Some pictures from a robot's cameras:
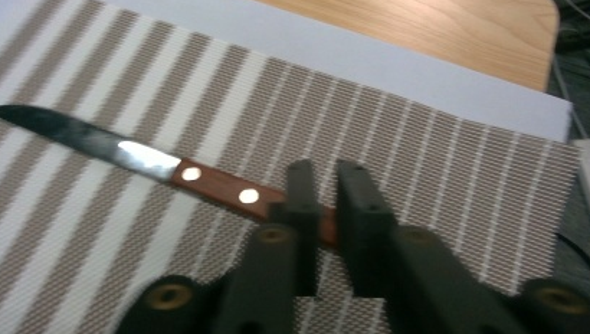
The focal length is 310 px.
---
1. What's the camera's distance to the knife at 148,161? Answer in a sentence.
The camera sees the knife at 148,161 at a depth of 146 millimetres.
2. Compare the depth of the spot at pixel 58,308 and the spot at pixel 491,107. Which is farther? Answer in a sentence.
For the spot at pixel 58,308 versus the spot at pixel 491,107, the deeper object is the spot at pixel 491,107.
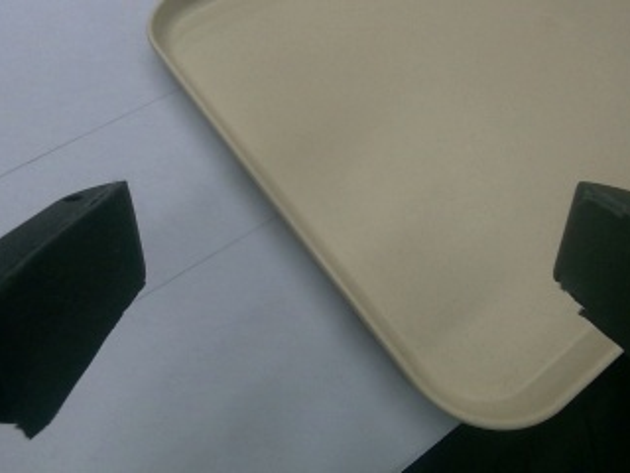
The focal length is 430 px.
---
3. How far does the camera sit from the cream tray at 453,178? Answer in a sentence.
The depth of the cream tray at 453,178 is 191 millimetres.
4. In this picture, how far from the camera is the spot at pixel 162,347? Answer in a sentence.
From the lens, the spot at pixel 162,347 is about 161 millimetres away.
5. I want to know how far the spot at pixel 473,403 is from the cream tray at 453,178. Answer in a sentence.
The spot at pixel 473,403 and the cream tray at 453,178 are 94 millimetres apart.
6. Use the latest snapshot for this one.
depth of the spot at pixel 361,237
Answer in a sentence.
The range from the camera to the spot at pixel 361,237 is 179 millimetres.
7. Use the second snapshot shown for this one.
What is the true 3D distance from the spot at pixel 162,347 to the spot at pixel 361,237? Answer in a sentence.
The Euclidean distance from the spot at pixel 162,347 to the spot at pixel 361,237 measures 89 millimetres.
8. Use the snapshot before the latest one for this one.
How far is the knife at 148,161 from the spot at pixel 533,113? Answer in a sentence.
The estimated distance from the spot at pixel 533,113 to the knife at 148,161 is 192 millimetres.
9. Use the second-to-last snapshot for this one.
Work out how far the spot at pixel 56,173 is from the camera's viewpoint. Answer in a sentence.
The range from the camera to the spot at pixel 56,173 is 146 millimetres.
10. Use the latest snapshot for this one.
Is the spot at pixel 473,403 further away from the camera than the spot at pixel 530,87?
nope
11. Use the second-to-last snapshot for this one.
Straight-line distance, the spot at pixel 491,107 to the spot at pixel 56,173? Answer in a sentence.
A string stretched from the spot at pixel 491,107 to the spot at pixel 56,173 would measure 216 millimetres.
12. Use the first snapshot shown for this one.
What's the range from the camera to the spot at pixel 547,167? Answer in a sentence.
Along the camera's viewing axis, the spot at pixel 547,167 is 149 millimetres out.
